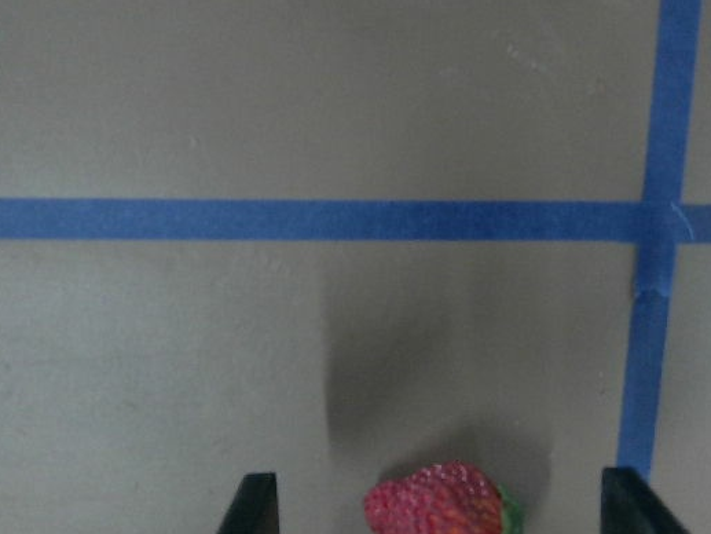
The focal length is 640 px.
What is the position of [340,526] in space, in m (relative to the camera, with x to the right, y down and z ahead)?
(-0.004, 0.071, 0.175)

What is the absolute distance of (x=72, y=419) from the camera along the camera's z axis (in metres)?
0.169

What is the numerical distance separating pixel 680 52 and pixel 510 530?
0.119 m

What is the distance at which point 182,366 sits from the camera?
0.165 metres

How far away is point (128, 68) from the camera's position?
0.149m

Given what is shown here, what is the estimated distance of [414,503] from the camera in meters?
0.152

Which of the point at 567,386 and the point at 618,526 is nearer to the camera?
the point at 618,526

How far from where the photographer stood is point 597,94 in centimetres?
14.8

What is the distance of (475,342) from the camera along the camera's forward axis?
16.2cm

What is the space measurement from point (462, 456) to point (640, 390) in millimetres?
50

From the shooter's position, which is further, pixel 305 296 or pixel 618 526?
pixel 305 296

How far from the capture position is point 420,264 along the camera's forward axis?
158 mm

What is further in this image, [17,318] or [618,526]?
[17,318]

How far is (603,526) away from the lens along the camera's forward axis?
14.7 centimetres

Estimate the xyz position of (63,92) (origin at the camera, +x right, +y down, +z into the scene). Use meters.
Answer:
(-0.067, -0.040, 0.150)

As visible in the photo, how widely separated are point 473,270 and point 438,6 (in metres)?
0.063

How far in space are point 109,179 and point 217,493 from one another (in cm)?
8.6

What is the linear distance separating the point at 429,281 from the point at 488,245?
1.7 cm

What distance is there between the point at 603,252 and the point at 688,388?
4.5 centimetres

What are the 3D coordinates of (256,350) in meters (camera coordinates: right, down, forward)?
(-0.025, 0.021, 0.164)

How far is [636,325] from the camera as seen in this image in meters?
0.161
